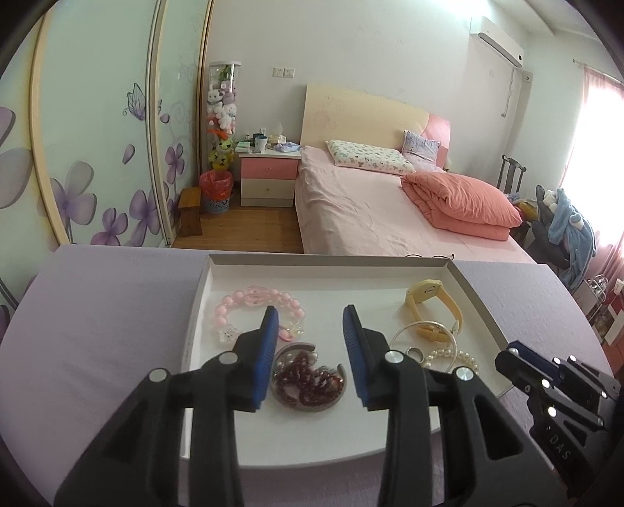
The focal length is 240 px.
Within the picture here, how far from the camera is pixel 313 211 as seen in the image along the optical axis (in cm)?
123.8

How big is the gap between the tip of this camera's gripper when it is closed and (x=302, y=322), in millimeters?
106

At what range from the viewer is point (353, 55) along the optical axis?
1477mm

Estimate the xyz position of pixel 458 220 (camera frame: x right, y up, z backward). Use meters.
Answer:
(0.784, 0.181, -1.090)

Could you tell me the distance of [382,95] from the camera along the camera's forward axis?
5.641ft

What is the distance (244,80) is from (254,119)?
0.38 metres

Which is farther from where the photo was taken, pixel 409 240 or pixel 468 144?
pixel 468 144

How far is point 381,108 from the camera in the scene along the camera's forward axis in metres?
1.75

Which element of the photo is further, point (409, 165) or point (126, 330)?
point (409, 165)

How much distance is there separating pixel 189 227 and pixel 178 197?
0.25 m

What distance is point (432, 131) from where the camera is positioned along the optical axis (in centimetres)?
189.5

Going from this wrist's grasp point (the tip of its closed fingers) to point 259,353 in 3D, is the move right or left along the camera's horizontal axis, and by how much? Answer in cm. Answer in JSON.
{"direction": "left", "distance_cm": 1.8}

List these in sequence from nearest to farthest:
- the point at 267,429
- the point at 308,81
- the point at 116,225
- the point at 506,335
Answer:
the point at 267,429 → the point at 506,335 → the point at 116,225 → the point at 308,81

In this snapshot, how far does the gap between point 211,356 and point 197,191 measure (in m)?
1.64

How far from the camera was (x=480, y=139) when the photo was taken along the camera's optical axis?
6.611ft

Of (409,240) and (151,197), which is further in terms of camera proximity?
(151,197)

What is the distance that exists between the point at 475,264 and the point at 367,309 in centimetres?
27.9

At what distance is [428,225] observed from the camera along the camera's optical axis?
3.780ft

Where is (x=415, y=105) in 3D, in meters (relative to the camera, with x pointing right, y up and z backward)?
(0.983, 1.411, -1.783)

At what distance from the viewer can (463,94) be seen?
169.5 centimetres

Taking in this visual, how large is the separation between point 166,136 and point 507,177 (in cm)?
309.6

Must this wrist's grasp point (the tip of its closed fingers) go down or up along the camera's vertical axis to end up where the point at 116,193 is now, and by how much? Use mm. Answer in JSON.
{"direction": "up", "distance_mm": 300}

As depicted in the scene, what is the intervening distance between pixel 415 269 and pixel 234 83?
1.88m

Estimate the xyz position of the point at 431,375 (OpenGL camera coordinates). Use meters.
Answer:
(0.043, -0.043, -0.070)

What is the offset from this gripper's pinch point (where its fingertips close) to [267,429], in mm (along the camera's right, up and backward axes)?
(-33, -100, -16)

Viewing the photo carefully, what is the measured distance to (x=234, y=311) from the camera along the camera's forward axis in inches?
9.05

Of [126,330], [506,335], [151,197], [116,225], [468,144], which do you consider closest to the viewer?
[126,330]
